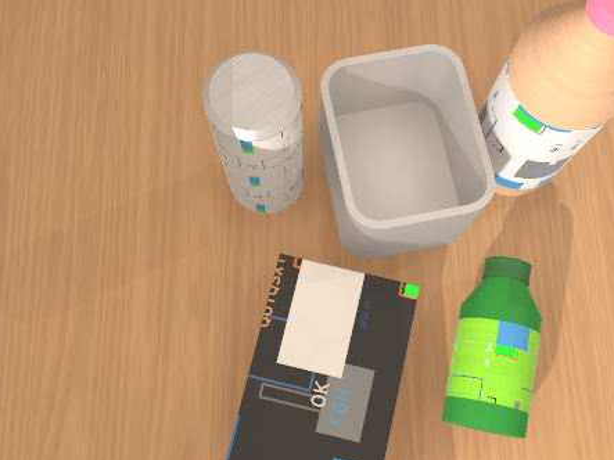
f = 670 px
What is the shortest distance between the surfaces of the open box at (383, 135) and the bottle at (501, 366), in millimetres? 24
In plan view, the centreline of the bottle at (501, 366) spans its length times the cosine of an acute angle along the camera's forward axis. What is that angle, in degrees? 13
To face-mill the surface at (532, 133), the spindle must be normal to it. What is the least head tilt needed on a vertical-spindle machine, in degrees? 90
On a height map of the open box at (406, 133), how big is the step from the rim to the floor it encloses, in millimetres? 70
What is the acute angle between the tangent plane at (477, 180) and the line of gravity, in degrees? 0
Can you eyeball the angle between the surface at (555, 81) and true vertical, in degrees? 30
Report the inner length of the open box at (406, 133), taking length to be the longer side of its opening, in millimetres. 105
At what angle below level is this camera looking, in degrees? 74
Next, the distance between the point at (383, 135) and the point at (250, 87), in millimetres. 158
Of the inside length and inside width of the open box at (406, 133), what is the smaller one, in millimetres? 83
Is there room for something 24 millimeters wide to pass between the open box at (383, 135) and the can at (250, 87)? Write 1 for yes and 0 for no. 0
